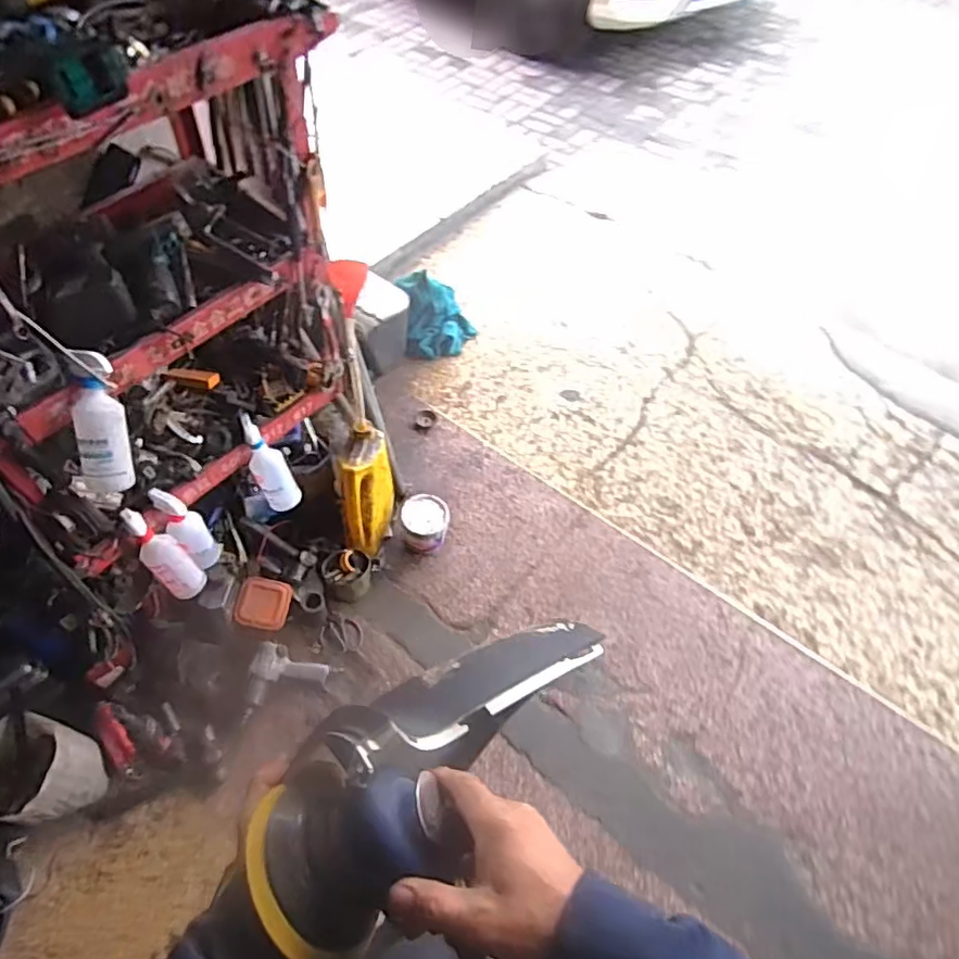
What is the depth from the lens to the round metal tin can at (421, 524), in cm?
164.4
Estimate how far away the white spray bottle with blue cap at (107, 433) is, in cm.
97.2
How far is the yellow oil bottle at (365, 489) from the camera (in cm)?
158.3
